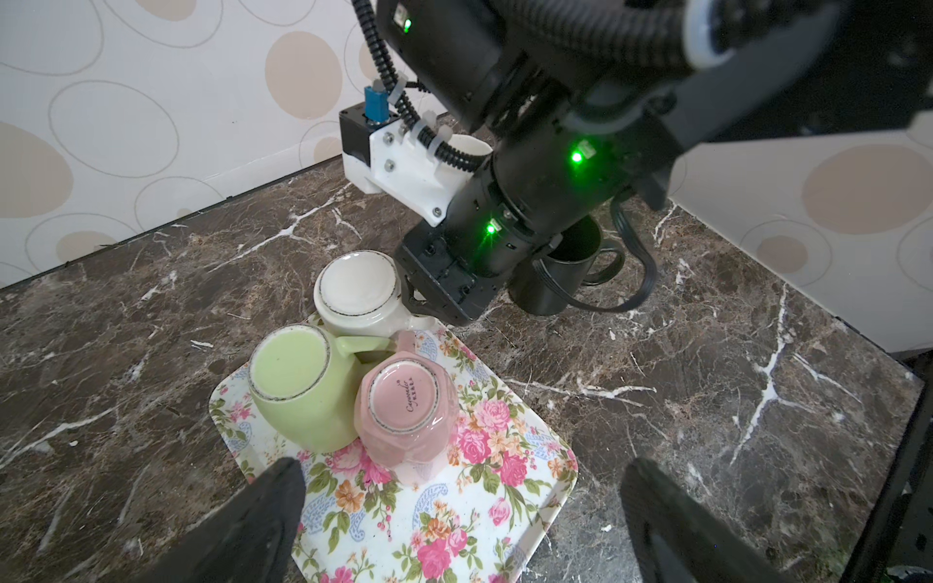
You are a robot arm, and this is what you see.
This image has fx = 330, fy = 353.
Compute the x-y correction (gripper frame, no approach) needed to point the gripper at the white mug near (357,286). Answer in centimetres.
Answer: left: 9.5, then down: 4.3
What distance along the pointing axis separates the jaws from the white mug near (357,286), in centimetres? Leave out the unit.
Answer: 20.4
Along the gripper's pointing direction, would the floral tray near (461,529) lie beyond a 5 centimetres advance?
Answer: yes
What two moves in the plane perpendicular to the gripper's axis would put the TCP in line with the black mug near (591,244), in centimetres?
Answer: right: 13.5, then down: 2.6
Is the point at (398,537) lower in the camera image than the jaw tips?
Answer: yes
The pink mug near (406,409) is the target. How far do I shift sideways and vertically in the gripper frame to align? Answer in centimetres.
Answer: left: 3.7, then down: 7.6
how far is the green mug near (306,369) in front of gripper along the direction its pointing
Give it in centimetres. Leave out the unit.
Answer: 12.2
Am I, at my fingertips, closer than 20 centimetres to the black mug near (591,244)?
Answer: no
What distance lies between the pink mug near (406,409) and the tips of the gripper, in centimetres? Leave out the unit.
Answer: 12.9
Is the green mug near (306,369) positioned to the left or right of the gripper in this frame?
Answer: left
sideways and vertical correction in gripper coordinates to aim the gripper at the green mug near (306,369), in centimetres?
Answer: left: 11.1, then down: 6.4
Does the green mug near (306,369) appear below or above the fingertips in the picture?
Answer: above
